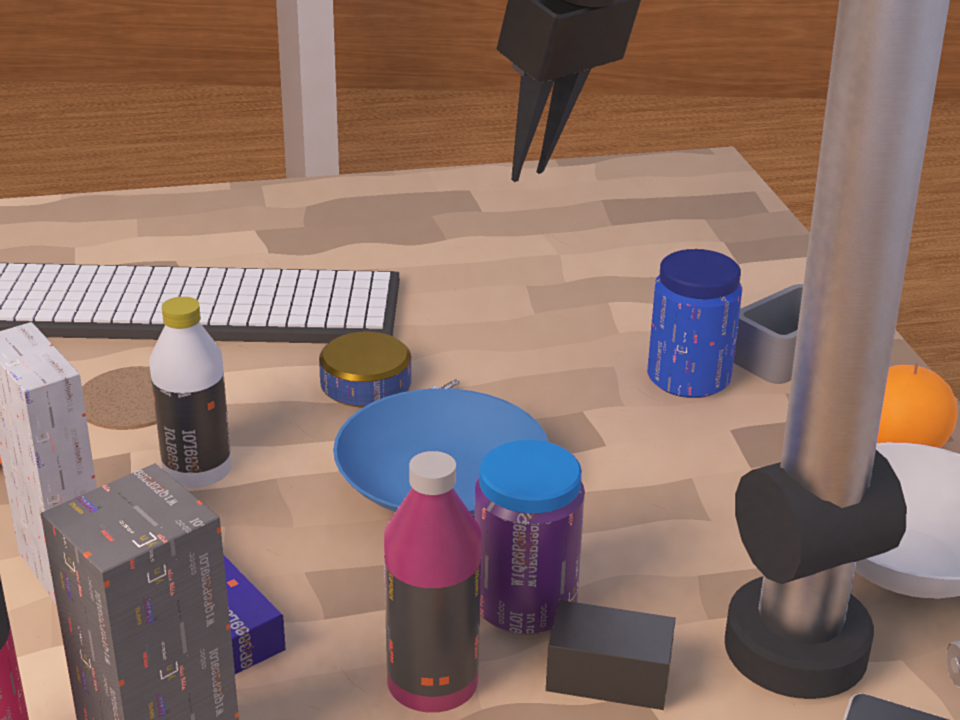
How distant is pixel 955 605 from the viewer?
1.124m

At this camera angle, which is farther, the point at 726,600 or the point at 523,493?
the point at 726,600

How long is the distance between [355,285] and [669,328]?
13.69 inches

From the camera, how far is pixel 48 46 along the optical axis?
4.344 m

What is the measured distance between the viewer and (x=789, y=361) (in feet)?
4.525

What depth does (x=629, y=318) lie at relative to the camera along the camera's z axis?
4.889 feet

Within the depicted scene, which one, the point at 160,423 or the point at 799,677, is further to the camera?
the point at 160,423

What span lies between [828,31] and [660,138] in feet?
2.077

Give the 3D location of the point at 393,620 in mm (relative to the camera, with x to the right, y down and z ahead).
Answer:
(-58, 175, 992)

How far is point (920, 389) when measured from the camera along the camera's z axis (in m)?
1.248

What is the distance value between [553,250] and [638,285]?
0.116m

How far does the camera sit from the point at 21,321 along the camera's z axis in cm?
143.7

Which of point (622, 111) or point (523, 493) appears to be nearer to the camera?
point (523, 493)

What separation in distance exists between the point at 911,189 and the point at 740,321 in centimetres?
53.1

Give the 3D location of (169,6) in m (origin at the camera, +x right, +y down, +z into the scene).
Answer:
(-0.901, -1.026, 4.274)

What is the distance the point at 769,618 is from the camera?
1.043 meters

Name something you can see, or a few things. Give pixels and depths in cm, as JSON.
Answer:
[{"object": "block", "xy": [610, 654], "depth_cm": 100.9}, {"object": "can", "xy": [364, 368], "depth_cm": 133.4}]

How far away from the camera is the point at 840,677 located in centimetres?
102.6
